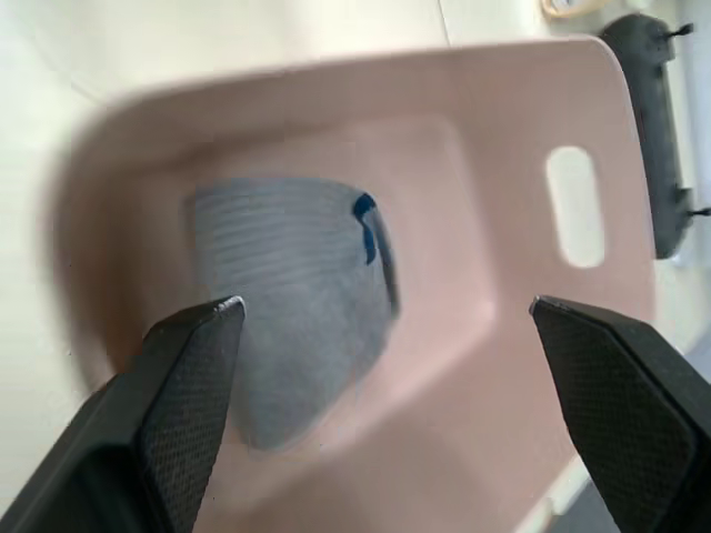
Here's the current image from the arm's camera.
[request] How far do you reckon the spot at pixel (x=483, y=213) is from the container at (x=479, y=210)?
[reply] around 0.004 m
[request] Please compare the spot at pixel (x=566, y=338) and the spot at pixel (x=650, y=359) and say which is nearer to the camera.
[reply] the spot at pixel (x=650, y=359)
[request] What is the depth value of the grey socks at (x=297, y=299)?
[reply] around 0.179 m
